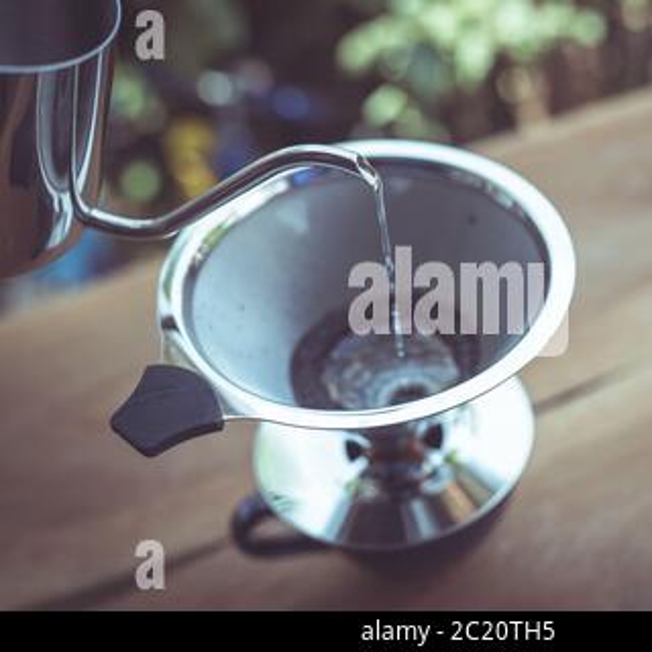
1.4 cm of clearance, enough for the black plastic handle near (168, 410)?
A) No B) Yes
A
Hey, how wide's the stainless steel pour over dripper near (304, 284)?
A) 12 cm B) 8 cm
A
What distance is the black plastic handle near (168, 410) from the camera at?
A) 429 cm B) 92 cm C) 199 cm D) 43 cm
D
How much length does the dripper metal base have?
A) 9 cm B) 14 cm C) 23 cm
A
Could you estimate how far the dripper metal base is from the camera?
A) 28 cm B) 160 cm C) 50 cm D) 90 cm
C
